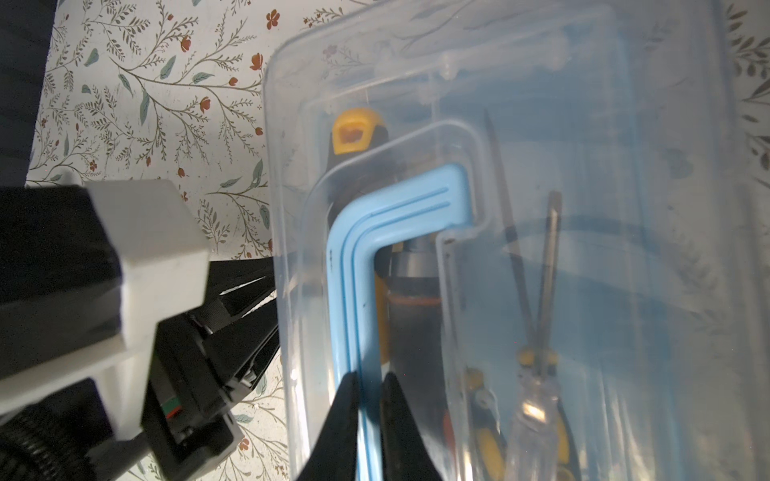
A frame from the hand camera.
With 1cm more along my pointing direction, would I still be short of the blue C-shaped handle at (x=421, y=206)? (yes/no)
Yes.
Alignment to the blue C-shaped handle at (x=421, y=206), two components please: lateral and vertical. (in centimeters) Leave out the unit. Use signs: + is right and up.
[1.8, 5.5]
